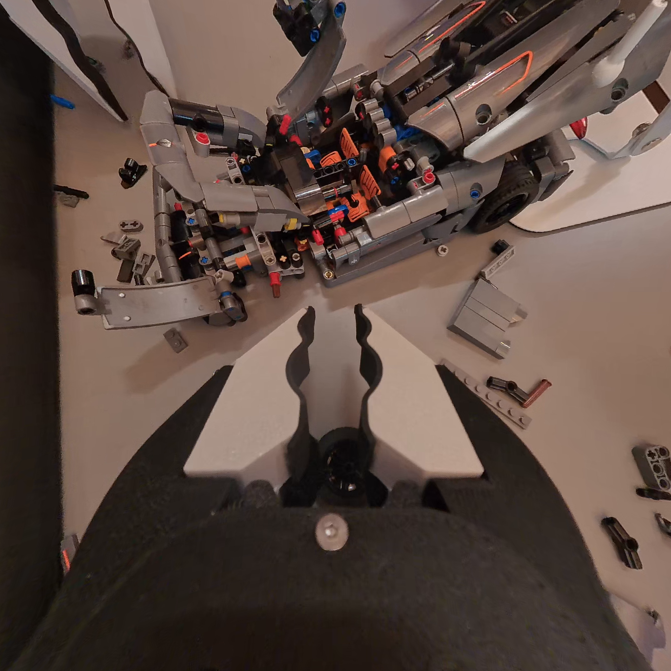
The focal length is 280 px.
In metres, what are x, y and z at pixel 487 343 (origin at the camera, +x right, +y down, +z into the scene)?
(0.099, 0.005, 0.184)

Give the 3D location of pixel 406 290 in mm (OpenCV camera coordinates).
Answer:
(51, -32, 202)

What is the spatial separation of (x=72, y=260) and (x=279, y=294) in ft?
0.507

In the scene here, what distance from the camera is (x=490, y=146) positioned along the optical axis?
146 millimetres

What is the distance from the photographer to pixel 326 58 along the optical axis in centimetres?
16.3

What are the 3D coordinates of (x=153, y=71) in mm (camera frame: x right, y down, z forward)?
(-128, -186, 199)

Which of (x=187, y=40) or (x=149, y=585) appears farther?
(x=187, y=40)

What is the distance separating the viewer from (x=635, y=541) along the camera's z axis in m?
0.156

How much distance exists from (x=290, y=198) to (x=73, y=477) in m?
0.210

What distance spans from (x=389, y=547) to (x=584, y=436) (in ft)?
0.652

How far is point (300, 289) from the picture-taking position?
20.1 centimetres

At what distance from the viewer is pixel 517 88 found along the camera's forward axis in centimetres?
14.4

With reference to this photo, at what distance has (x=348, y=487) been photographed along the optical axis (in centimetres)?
16.1

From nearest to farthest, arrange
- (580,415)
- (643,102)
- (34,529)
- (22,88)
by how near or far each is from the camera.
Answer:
1. (34,529)
2. (580,415)
3. (22,88)
4. (643,102)

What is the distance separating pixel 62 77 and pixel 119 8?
0.421 ft

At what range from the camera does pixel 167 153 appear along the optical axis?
0.418 feet

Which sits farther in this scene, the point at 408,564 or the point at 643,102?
the point at 643,102

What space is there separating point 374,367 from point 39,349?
0.212m

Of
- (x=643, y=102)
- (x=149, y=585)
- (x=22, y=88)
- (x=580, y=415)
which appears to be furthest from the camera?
(x=643, y=102)

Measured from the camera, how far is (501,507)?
0.057 metres

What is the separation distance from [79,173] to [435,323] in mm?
295

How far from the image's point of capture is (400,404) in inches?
3.12

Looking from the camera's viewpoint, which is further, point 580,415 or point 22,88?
point 22,88
